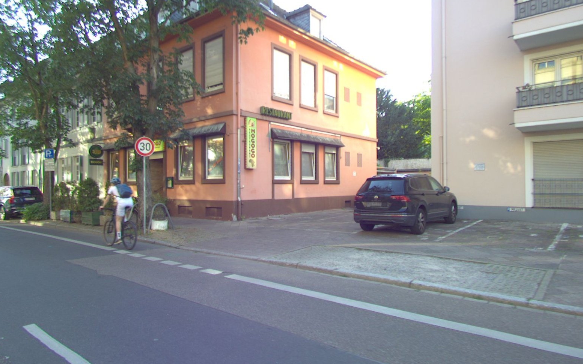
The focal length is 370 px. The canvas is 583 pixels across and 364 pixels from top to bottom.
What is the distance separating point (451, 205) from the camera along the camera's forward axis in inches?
485

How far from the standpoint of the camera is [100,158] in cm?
2165

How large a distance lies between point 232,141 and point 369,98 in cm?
1204

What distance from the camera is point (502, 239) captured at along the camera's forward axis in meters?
9.19

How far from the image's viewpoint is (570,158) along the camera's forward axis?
11.9m

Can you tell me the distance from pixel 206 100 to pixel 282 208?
559 cm

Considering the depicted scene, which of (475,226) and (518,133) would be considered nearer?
(475,226)

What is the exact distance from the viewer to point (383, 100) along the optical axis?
3898cm

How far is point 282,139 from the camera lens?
16848 mm

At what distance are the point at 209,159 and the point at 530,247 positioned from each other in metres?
11.6

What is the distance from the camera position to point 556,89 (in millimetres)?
11081

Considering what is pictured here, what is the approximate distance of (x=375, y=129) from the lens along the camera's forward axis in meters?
24.0

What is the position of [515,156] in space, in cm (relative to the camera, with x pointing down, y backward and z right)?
(-84, -1271, 744)

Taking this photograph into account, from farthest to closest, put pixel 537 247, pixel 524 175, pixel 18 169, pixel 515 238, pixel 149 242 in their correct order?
pixel 18 169 → pixel 524 175 → pixel 149 242 → pixel 515 238 → pixel 537 247

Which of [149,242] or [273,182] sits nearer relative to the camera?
[149,242]

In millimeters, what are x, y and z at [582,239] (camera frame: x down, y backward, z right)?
(1307, -8989, 6775)

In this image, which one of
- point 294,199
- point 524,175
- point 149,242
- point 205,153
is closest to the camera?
point 149,242

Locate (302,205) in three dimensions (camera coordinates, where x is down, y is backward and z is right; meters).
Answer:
(1.06, -17.76, 0.48)

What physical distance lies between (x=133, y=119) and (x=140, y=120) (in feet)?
0.76

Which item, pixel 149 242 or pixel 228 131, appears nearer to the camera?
pixel 149 242

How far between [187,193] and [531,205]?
12943 millimetres

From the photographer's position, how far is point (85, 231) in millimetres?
13432

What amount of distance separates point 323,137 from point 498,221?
9.11m
